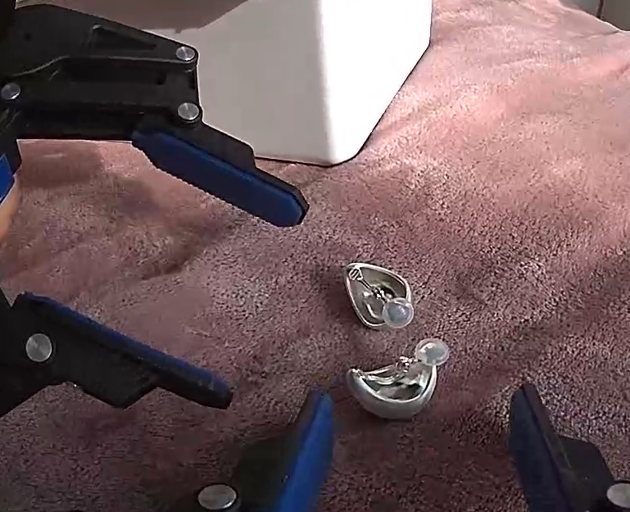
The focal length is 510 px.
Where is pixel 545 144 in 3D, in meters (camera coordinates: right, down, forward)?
(0.101, -0.051, 0.204)

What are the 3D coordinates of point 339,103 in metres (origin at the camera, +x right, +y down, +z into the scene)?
(0.008, -0.061, 0.198)

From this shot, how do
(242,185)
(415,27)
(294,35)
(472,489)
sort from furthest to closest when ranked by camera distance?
(415,27), (294,35), (242,185), (472,489)

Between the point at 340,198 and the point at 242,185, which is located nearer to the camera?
the point at 242,185

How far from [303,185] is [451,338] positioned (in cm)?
9.3

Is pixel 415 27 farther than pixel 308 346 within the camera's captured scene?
Yes

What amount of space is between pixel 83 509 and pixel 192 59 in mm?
143

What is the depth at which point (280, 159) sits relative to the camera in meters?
0.231

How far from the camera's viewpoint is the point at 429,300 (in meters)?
0.158

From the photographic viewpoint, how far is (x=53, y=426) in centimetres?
13.6

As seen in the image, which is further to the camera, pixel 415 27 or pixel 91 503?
pixel 415 27

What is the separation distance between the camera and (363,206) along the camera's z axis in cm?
19.1

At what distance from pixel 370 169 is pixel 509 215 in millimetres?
60

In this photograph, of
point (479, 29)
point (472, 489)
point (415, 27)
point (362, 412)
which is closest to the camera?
point (472, 489)

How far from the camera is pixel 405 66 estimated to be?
258 mm

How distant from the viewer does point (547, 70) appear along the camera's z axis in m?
0.251

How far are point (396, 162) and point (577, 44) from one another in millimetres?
189

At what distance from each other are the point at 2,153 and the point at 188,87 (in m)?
0.067

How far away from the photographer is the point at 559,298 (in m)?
0.148

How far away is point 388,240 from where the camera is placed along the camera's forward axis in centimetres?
17.8

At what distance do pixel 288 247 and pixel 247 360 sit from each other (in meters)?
0.047

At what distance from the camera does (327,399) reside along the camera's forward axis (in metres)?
0.117

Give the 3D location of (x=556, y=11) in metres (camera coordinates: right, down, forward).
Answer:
(0.193, -0.211, 0.353)
